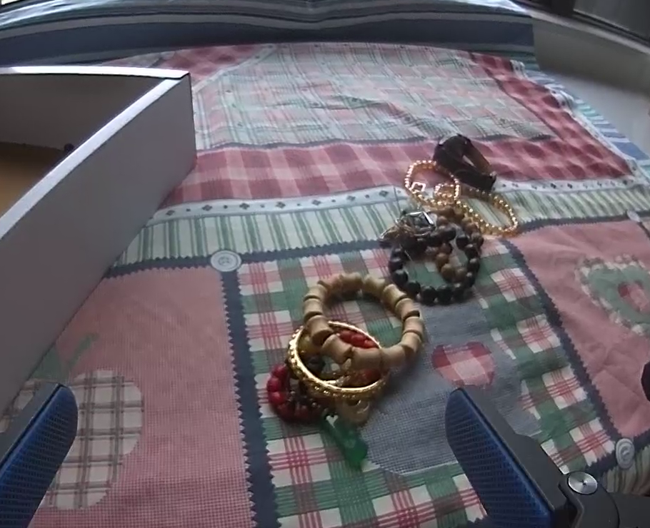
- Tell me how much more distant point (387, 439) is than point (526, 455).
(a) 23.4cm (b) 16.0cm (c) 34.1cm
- b
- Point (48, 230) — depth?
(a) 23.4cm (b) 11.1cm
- a
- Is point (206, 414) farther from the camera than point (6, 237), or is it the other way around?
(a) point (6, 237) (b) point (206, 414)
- b
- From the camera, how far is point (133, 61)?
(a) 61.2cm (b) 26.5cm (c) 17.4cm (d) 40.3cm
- a
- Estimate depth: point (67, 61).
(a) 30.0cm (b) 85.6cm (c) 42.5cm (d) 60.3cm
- d
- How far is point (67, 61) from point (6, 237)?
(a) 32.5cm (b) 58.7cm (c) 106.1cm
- b
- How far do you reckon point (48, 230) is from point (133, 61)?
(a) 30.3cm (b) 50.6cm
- b
